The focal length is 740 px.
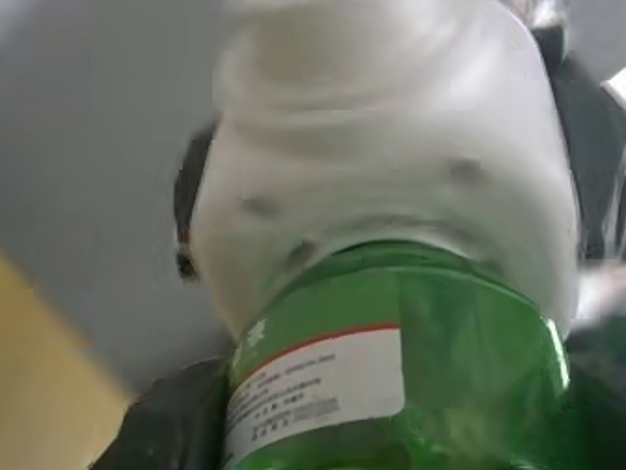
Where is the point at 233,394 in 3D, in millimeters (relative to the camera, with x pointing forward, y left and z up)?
(83, 9, -18)

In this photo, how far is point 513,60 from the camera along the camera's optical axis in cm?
10.5

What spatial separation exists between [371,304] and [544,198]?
0.032 m

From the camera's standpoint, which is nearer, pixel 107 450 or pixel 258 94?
pixel 107 450

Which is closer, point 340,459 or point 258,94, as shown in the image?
point 340,459

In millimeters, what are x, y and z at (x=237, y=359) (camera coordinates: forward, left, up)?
(89, 9, -15)

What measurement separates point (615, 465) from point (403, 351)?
0.025m

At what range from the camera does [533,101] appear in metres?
0.103

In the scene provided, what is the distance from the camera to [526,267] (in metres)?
0.097

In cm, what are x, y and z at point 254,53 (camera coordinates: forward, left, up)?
(10.8, 0.8, 2.5)

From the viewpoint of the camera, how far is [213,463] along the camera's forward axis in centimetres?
7.5

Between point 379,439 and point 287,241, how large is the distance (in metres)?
0.036

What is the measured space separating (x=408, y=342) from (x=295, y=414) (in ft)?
0.044

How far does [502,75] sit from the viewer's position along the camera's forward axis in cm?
10.1

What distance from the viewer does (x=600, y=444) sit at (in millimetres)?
76

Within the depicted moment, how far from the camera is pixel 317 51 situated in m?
0.100

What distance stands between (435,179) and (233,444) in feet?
0.132

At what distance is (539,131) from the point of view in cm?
9.9

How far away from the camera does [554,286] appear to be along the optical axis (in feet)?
0.325

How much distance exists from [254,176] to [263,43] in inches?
0.84
